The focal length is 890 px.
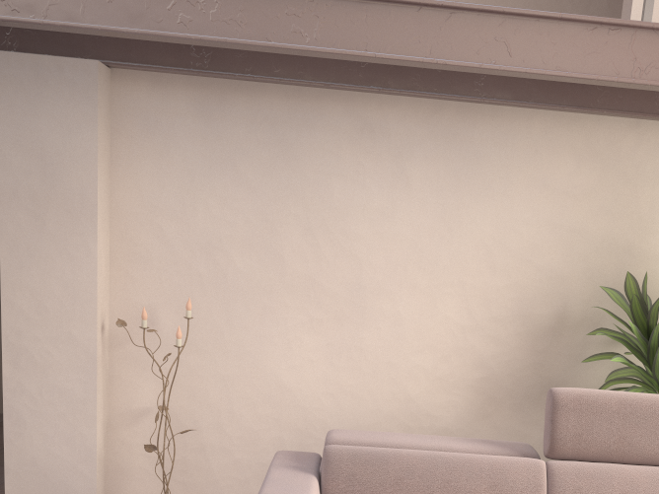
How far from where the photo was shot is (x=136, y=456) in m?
4.12

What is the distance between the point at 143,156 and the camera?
411 centimetres

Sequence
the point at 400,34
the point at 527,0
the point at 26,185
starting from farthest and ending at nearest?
the point at 527,0 → the point at 26,185 → the point at 400,34

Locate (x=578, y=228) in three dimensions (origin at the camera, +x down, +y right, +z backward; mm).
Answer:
(-87, 1111, -4044)

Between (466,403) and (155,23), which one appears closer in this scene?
(155,23)

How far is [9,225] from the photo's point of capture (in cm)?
395

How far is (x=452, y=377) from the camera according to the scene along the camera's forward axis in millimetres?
4065

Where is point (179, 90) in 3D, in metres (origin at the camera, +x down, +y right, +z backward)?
(-0.63, -0.63, -4.11)

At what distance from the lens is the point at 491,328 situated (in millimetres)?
4059

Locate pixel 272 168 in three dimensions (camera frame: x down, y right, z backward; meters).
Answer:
(-0.32, -0.24, -4.09)

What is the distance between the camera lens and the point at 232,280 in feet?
13.5

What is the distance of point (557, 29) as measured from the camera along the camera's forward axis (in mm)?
3347

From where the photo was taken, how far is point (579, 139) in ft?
13.3

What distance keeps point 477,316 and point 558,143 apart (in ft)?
2.69

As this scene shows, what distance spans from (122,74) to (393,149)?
117cm

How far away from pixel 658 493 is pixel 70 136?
2716 mm

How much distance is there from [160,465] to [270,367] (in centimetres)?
70

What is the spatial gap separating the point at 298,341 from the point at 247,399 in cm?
36

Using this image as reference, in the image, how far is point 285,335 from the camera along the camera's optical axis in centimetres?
409

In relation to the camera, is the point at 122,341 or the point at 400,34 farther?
the point at 122,341

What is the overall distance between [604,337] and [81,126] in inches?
95.0

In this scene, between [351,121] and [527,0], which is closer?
[351,121]

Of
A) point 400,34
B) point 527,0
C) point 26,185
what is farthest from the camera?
point 527,0
